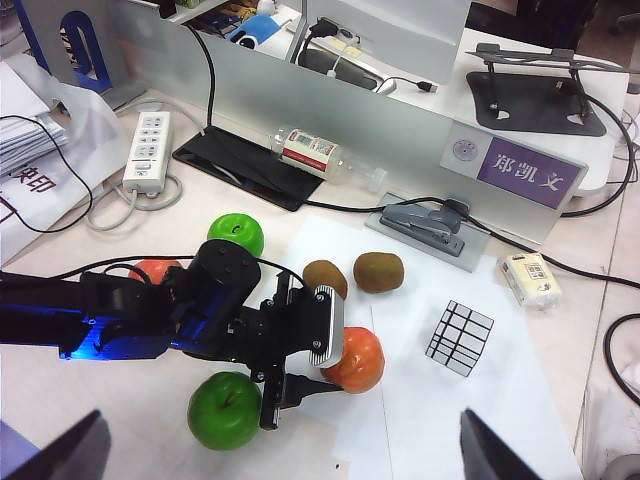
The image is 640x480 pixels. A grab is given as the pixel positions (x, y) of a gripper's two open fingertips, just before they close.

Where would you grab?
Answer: [[347, 274], [408, 279]]

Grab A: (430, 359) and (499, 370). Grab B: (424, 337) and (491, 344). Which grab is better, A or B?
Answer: B

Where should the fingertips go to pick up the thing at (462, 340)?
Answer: [[429, 324], [488, 353]]

